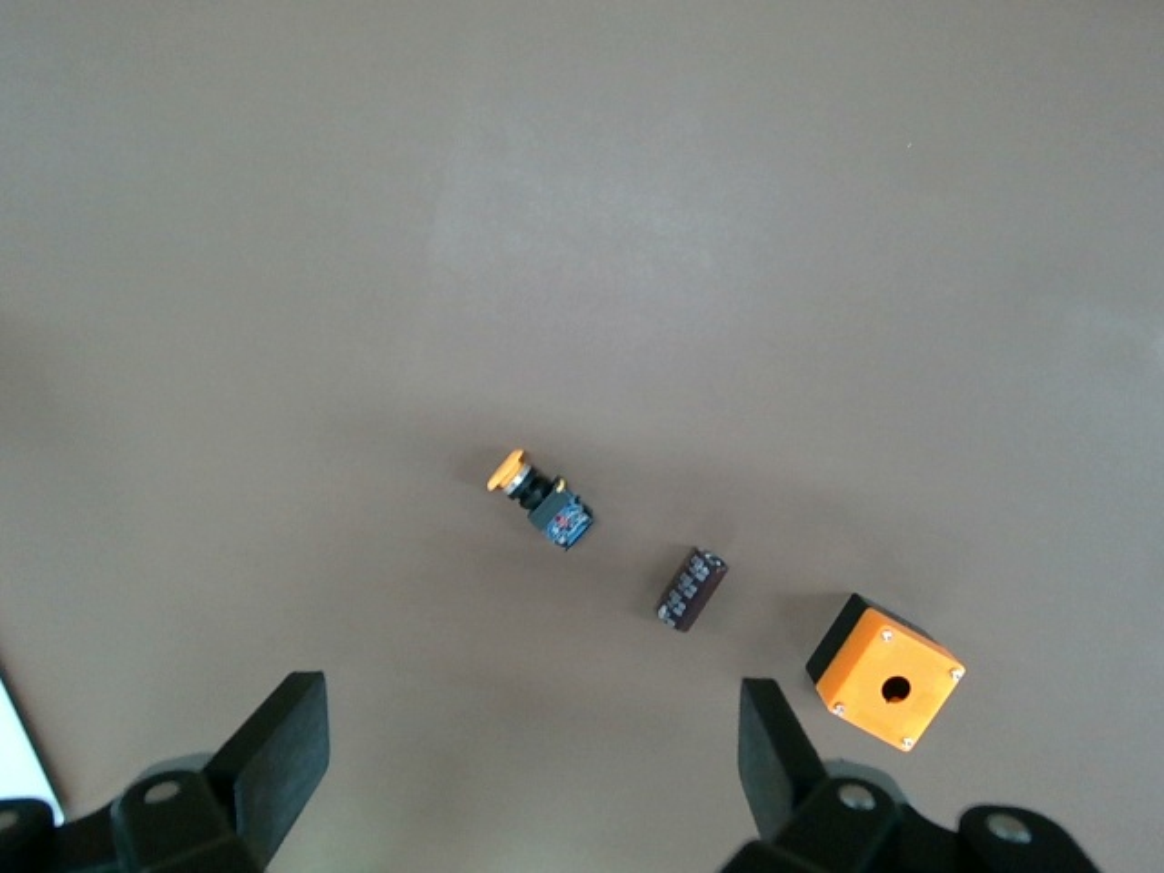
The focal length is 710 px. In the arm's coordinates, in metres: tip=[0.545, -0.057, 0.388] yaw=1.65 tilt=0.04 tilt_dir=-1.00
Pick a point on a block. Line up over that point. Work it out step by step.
Block: at (883, 673)
Going straight down, the gripper lands at: (586, 448)
Error right in the image ≈ 0.214 m
Error up in the image ≈ -0.156 m
Image right, in the arm's axes = (cos(yaw), sin(yaw)) = (cos(1.65), sin(1.65)) = (-0.079, 0.997)
Image up, in the arm's axes = (-sin(yaw), cos(yaw)) = (-0.997, -0.079)
Move = error right * image right + error up * image up = 0.214 * (-0.079, 0.997) + (-0.156) * (-0.997, -0.079) = (0.139, 0.226) m
Goal = tip + move = (0.545, -0.057) + (0.139, 0.226) = (0.684, 0.169) m
Length of the move = sqrt(0.139^2 + 0.226^2) = 0.265 m
Lined up before the move (within 0.02 m)? 0.265 >= 0.02, so no
